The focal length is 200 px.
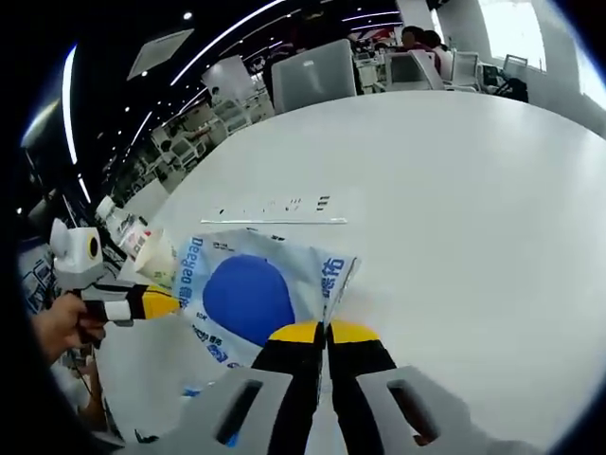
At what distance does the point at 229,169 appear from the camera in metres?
0.50

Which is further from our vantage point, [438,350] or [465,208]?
[465,208]

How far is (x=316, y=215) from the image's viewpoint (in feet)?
0.82

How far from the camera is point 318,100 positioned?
734mm

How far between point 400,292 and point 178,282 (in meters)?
0.25

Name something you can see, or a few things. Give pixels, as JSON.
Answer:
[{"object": "packet", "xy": [248, 297]}]

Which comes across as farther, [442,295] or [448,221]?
[448,221]

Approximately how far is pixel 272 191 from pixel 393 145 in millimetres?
221

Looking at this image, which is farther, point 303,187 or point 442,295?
point 303,187

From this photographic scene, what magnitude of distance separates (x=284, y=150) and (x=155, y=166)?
20.089 ft

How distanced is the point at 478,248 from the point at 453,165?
142 mm

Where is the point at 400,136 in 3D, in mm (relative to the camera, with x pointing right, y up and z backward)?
(147, 176, -319)

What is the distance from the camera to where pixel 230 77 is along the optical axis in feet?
12.09

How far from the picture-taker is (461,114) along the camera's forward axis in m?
0.33

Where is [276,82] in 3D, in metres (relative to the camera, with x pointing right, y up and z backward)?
(-0.215, 0.739, -0.778)

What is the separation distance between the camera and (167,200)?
0.61 meters

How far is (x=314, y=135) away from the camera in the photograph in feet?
1.43

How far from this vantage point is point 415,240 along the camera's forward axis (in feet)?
0.59
